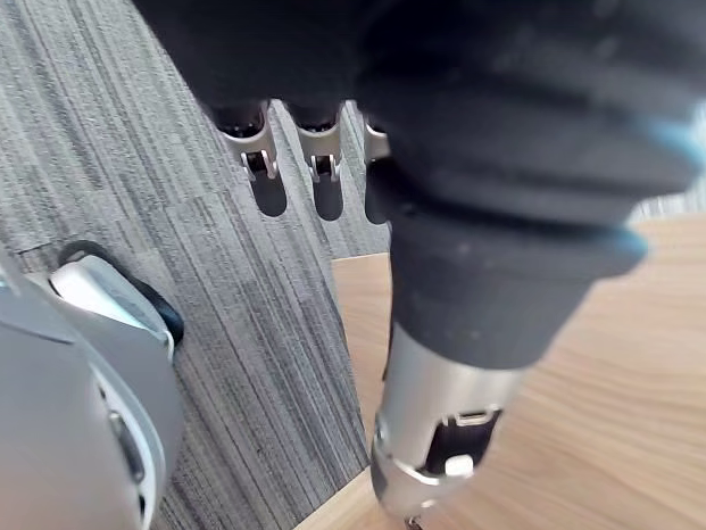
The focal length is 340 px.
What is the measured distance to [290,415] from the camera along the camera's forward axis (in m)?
0.619

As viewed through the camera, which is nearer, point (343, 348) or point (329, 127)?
point (329, 127)

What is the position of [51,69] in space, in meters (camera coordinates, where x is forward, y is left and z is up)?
(0.480, 0.399, 0.258)

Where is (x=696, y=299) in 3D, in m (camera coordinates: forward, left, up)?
(0.175, -0.183, -0.018)

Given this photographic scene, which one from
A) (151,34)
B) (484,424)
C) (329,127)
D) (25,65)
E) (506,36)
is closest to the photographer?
(506,36)

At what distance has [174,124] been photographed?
548 mm

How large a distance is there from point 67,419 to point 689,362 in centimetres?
33.6

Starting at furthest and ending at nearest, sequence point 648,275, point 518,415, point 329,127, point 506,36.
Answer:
point 518,415 → point 648,275 → point 329,127 → point 506,36

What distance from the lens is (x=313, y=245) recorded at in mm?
649

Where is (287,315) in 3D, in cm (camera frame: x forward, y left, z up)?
(62.1, 11.7, -9.1)

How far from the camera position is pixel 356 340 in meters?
0.579

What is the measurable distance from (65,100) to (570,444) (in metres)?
0.700

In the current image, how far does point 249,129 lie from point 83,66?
55.4 centimetres

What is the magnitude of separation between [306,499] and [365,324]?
1.210 ft

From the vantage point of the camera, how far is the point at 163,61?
54.5cm

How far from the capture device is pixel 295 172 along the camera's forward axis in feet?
2.085

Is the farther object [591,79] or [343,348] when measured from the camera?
[343,348]

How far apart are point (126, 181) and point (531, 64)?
60.1 cm

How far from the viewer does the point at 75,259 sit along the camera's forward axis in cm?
48.8

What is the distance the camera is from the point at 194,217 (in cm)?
55.7

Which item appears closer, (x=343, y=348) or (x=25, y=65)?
(x=25, y=65)

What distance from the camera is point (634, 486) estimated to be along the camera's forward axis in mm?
221

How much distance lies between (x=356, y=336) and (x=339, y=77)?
543 mm
